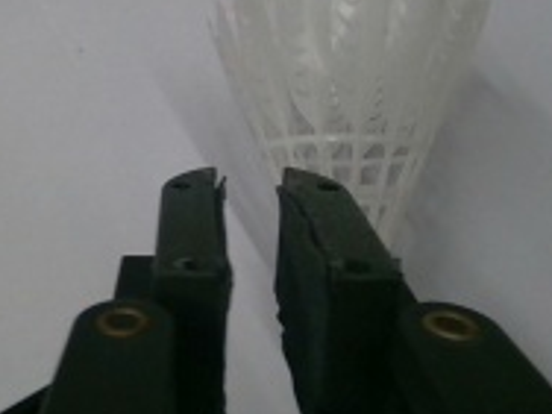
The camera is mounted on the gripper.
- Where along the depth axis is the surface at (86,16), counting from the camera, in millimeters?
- 192 millimeters.
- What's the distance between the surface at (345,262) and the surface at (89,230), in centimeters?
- 10.5 centimeters.
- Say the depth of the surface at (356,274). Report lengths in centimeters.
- 7.9 centimeters.
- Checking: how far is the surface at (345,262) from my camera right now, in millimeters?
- 81 millimeters.
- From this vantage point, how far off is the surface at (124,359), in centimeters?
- 6.6 centimeters.
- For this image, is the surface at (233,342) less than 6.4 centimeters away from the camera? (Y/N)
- N.
